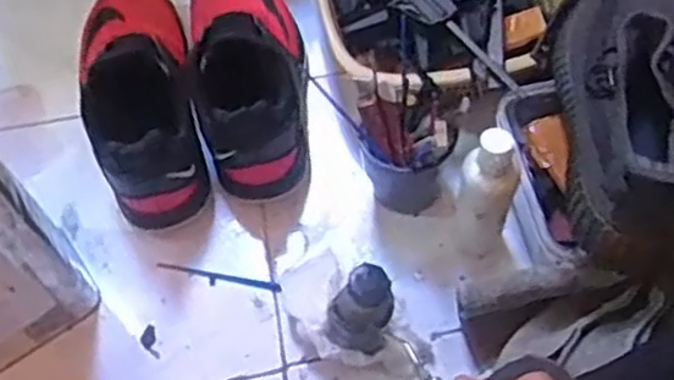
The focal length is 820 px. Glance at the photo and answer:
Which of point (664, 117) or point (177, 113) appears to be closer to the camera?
point (664, 117)

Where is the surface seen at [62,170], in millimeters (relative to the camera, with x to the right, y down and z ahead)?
(-261, -20, 818)

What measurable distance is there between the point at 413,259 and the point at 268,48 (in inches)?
9.30

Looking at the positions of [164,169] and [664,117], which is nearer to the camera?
[664,117]

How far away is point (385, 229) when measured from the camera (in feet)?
2.562

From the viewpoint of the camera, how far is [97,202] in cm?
79.8

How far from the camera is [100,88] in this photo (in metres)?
0.731

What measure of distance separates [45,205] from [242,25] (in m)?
0.252

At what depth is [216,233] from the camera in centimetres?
78.7

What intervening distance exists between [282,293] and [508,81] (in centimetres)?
27.8

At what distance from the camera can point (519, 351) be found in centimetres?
65.8

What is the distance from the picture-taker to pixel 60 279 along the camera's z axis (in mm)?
696

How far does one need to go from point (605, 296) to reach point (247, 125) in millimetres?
339

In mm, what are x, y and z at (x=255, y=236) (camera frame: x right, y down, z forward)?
(-74, 43, 778)

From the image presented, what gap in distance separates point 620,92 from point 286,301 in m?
0.338

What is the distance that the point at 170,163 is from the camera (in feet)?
2.314

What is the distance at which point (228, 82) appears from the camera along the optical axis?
2.399 ft

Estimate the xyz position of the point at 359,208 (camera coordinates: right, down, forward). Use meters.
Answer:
(0.023, 0.017, 0.788)

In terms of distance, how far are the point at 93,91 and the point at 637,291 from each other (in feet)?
1.624

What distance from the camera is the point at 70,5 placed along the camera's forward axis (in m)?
0.916
